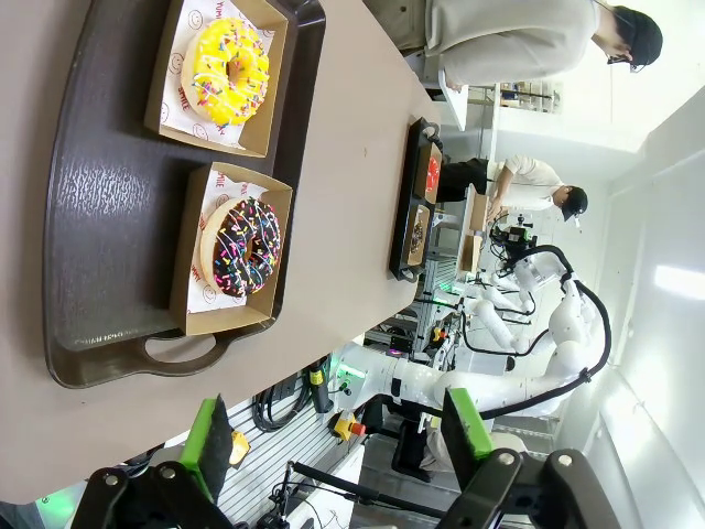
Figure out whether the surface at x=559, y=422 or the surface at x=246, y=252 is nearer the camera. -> the surface at x=246, y=252
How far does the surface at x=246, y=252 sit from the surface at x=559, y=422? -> 206.8 in
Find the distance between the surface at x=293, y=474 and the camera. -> 36.8 in
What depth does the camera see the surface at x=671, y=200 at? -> 110.6 in
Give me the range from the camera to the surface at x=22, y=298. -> 7.9 in
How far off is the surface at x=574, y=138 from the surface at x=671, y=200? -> 53.1 in
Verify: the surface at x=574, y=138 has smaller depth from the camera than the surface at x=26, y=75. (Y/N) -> N
